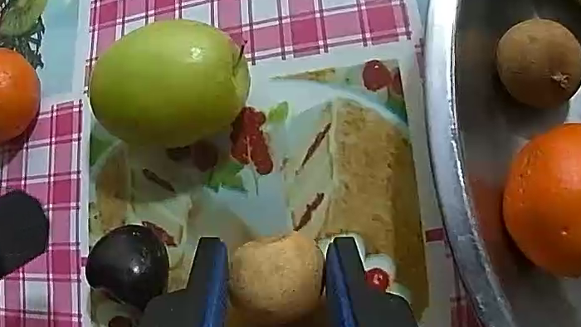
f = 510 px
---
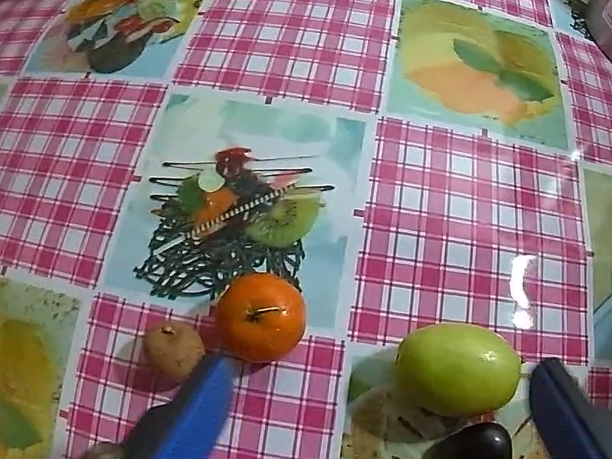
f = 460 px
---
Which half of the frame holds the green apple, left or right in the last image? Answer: Right.
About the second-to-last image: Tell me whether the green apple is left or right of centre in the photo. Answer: Left.
